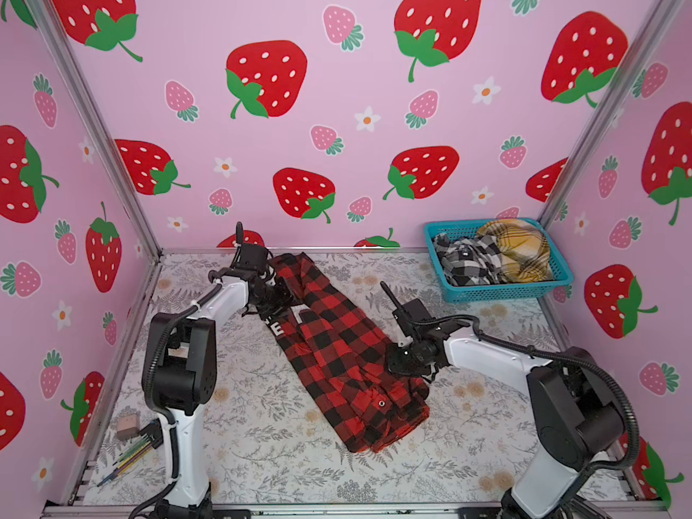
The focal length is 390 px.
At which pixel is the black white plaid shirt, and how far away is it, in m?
(466, 261), 1.071 m
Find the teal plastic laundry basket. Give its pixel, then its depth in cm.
(476, 259), 108.6 cm
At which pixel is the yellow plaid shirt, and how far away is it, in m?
(524, 251), 1.088 m
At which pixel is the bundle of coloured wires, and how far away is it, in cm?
(130, 459), 82.9 cm
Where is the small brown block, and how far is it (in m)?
(127, 425), 0.864 m
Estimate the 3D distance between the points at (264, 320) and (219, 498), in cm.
38.1
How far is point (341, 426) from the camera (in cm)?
87.1
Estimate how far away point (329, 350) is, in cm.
96.7
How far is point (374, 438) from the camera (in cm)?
84.5
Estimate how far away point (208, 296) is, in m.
0.65
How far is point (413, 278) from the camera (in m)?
1.17
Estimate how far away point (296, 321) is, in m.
1.01
